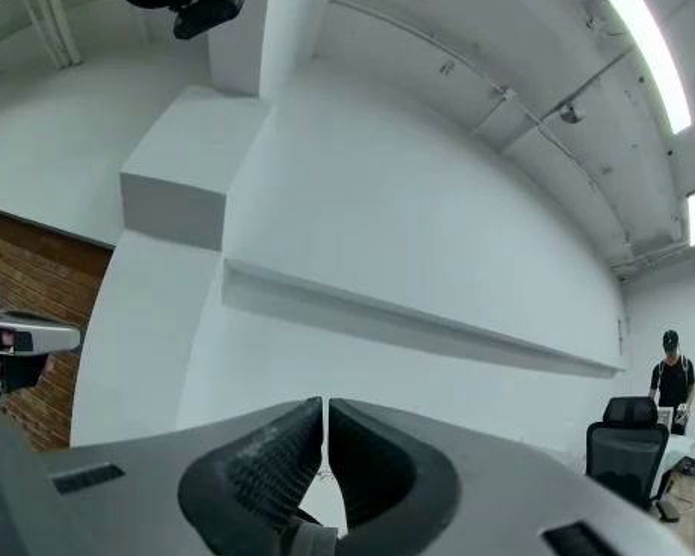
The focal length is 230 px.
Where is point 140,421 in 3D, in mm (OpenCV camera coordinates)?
(-657, 462, 484)

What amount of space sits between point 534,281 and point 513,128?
1275 mm

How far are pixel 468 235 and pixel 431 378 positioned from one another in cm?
81.2

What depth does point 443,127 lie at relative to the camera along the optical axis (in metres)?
1.52

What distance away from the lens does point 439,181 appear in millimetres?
1282

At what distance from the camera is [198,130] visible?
25.13 inches

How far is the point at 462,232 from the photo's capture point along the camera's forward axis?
122.2cm

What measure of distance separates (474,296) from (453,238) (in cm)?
32.2

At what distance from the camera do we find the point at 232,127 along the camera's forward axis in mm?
689

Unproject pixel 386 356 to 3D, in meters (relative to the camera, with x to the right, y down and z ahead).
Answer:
(0.189, 0.369, 1.040)

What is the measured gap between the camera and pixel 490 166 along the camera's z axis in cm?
160.4

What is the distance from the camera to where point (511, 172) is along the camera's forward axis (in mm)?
1740

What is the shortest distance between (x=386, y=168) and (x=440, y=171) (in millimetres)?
421

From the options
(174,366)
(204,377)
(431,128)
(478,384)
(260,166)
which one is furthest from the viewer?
(431,128)

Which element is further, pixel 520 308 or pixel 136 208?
pixel 520 308

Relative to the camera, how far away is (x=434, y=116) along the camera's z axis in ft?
5.01

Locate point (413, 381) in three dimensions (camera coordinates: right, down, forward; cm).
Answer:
(33.5, 51.1, 105.7)

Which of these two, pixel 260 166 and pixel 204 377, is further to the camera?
pixel 260 166

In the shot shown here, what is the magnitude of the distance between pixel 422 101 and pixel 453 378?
6.539 feet

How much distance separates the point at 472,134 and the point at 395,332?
178.3 centimetres

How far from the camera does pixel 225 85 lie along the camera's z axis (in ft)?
2.37

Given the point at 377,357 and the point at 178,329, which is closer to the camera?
the point at 178,329

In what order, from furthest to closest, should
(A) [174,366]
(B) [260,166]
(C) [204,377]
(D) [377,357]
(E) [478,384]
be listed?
(E) [478,384]
(D) [377,357]
(B) [260,166]
(C) [204,377]
(A) [174,366]
